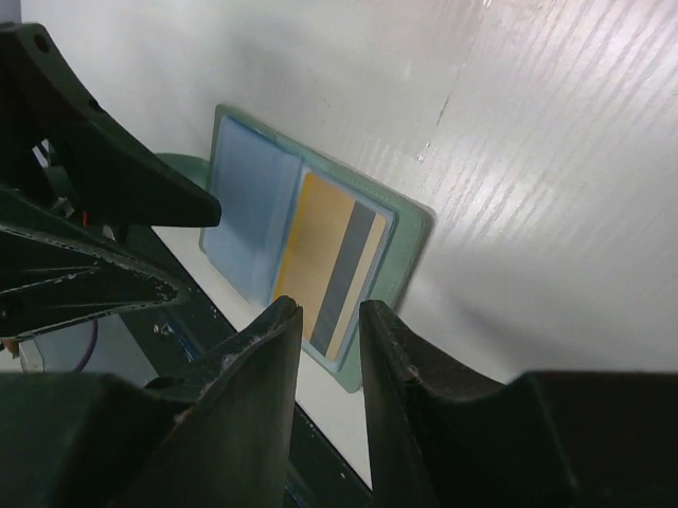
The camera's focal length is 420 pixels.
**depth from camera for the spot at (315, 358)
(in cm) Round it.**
Approximately 23 cm.

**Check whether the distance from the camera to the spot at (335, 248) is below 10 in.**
Yes.

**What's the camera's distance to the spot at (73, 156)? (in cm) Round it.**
Approximately 20 cm.

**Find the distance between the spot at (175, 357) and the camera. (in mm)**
Approximately 355 mm.

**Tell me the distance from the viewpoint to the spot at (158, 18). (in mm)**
Approximately 275 mm.

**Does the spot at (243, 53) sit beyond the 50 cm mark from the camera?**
No.

